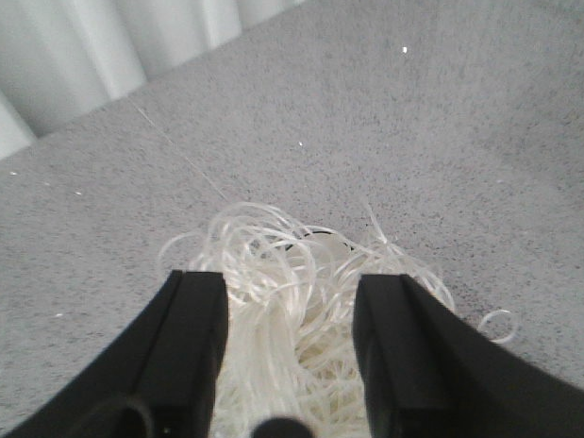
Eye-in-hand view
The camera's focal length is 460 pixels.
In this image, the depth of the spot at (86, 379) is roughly 76 mm.
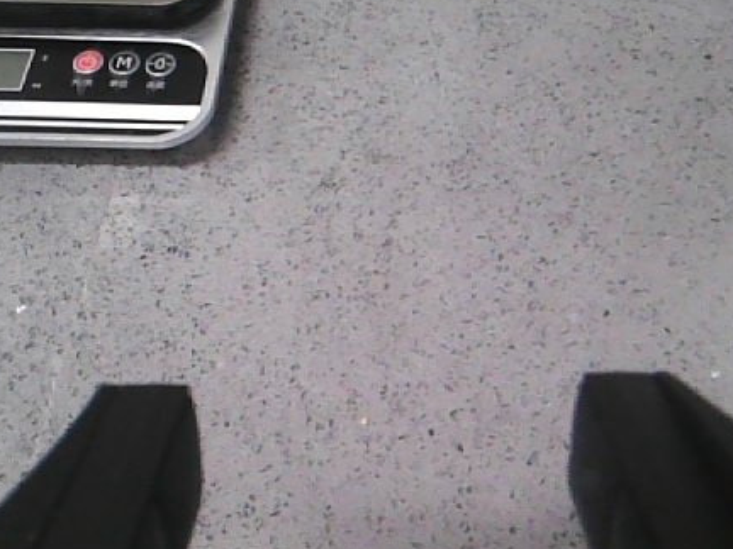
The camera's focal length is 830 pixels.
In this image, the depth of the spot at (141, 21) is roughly 332 mm.
